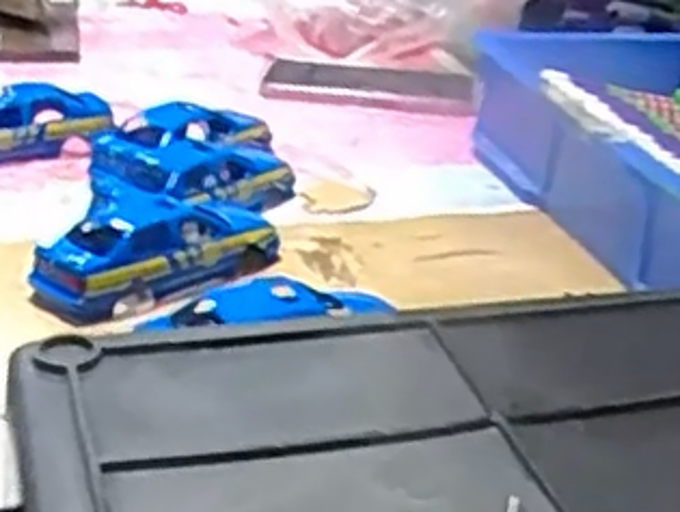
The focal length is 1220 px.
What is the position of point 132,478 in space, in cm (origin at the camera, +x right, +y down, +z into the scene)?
(-5.5, 5.9, 33.5)

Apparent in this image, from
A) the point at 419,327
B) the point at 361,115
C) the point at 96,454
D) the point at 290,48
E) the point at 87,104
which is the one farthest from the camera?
the point at 290,48

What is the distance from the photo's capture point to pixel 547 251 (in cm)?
70.3

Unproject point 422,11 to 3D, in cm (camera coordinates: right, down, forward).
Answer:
(6.6, -19.7, 98.2)

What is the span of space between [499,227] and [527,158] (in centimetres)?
5.6

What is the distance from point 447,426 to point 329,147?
485mm

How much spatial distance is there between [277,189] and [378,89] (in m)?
0.23

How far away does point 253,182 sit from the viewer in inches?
28.65

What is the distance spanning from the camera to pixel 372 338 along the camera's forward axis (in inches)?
16.14

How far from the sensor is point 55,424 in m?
0.36

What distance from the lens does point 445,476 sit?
34.8 cm

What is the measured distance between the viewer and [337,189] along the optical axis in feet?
2.56

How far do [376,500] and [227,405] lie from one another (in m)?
0.06

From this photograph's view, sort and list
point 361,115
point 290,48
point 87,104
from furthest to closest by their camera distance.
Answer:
point 290,48 → point 361,115 → point 87,104

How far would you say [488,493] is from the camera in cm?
34.1

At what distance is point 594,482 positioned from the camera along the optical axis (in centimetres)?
35.1

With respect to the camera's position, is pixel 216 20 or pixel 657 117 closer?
pixel 657 117

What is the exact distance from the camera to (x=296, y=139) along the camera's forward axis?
83.8 centimetres

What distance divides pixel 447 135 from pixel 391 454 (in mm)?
557

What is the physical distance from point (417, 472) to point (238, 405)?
0.194 ft

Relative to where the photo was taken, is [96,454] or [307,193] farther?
[307,193]

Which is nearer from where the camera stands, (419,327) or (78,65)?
(419,327)

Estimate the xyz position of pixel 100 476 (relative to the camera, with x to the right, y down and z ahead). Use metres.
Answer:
(-0.063, 0.058, 0.333)
